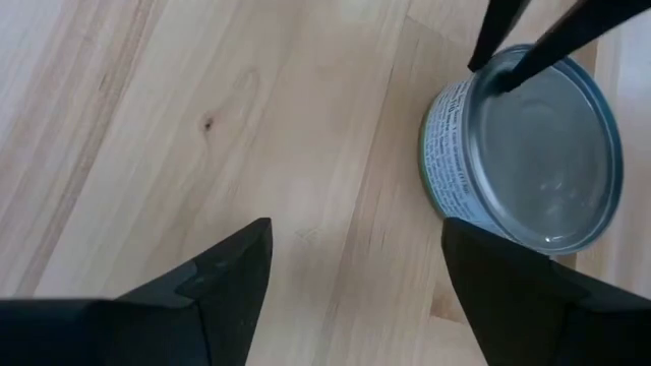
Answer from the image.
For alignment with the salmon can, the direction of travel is right.
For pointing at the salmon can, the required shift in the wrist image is up.
